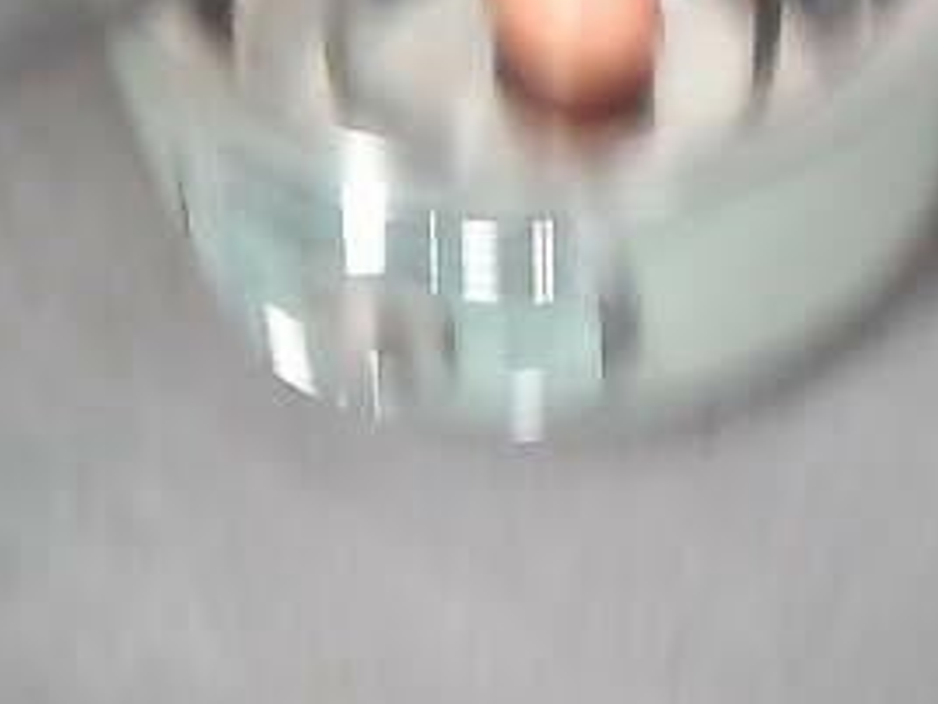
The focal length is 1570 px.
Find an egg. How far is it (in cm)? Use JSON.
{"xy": [572, 12], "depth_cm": 46.7}
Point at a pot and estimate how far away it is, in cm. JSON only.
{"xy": [750, 204], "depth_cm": 35.6}
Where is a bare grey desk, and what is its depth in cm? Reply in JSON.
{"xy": [505, 695], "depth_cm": 43.7}
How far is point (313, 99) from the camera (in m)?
0.47
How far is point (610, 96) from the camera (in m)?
0.48
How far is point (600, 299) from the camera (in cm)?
36.9
